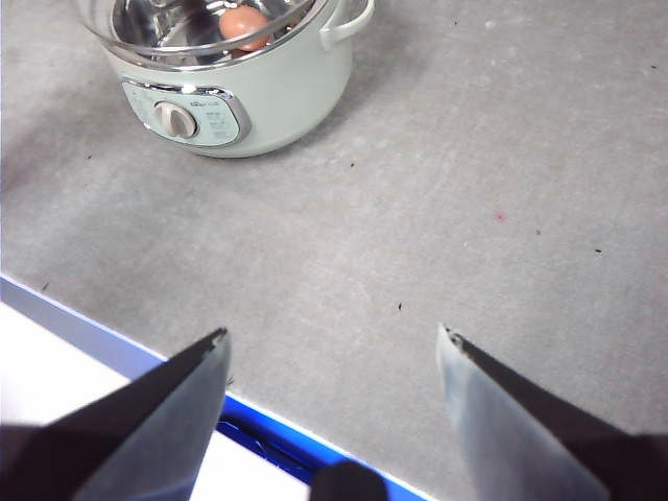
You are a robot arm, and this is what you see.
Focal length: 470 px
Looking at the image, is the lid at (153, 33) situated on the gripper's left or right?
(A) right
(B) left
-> B
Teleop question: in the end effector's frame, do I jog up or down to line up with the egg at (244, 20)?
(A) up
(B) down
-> A
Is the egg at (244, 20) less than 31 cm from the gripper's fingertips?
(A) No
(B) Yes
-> A
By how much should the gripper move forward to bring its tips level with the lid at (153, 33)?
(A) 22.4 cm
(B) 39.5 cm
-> B
